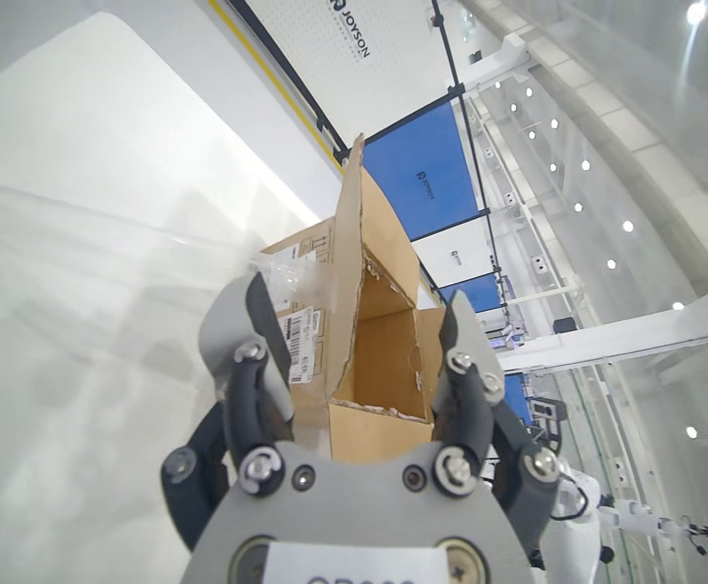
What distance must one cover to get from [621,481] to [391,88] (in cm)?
722.9

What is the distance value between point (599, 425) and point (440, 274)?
15.248ft

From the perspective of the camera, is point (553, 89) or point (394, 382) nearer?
point (394, 382)

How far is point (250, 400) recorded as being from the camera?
0.248ft

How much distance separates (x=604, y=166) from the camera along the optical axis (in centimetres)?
439.4

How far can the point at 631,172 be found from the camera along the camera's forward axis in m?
3.95

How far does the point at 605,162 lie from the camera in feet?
14.26

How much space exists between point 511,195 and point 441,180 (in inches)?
165.12

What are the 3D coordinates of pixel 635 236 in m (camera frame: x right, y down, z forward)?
(4.662, -0.943, 4.181)

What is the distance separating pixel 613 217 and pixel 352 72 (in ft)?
17.61

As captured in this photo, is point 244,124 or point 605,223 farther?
point 605,223

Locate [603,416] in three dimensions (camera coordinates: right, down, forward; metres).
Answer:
(4.757, 2.452, 4.873)

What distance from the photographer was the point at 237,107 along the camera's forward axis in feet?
4.55

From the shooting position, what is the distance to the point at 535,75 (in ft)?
16.58

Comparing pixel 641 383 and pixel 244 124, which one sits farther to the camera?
pixel 641 383

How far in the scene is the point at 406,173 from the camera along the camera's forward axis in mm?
2550

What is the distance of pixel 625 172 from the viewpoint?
4074 mm

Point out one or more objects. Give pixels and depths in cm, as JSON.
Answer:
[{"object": "box", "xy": [381, 353], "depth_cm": 55.0}]
